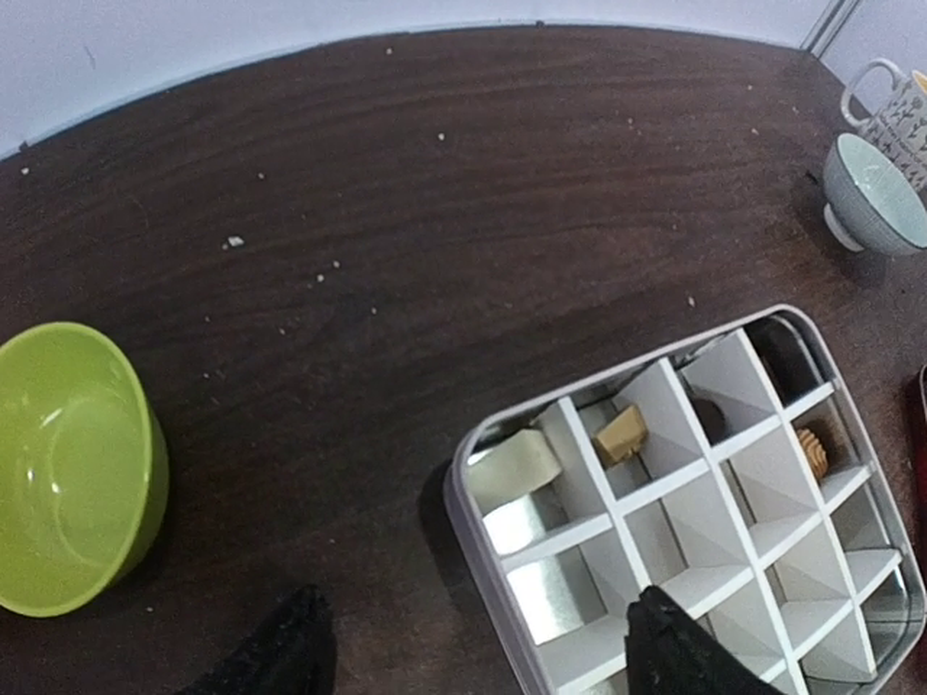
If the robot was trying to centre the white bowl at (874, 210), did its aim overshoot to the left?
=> Yes
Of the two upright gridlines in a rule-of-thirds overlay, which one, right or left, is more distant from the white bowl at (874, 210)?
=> Left
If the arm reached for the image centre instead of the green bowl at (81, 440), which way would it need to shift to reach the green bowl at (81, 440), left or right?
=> Left
